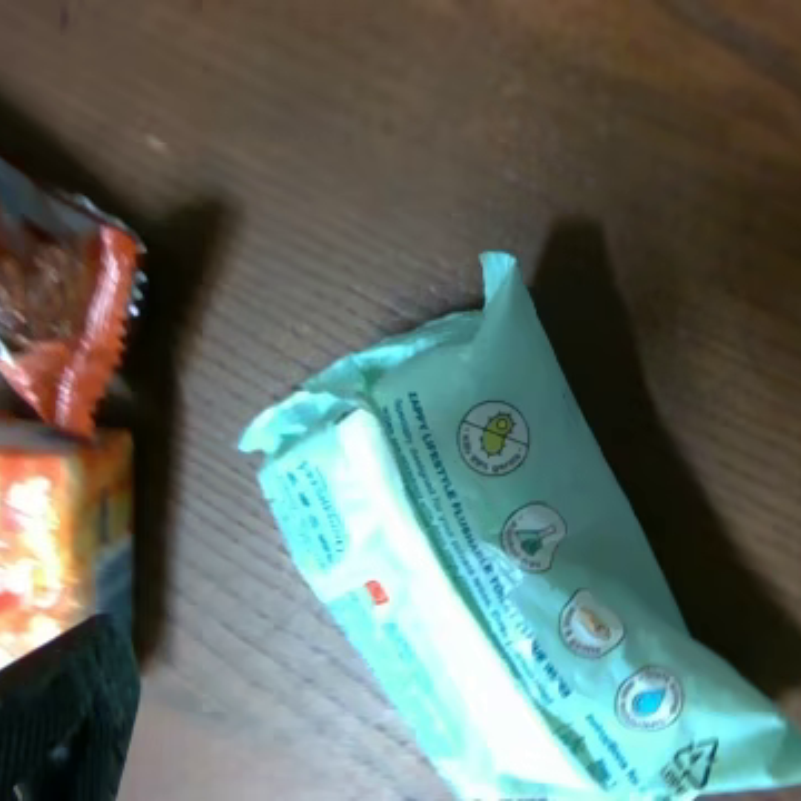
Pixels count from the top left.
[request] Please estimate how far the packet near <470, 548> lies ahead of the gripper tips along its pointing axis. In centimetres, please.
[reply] 3.2 centimetres
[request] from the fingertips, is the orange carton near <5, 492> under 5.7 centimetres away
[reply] no
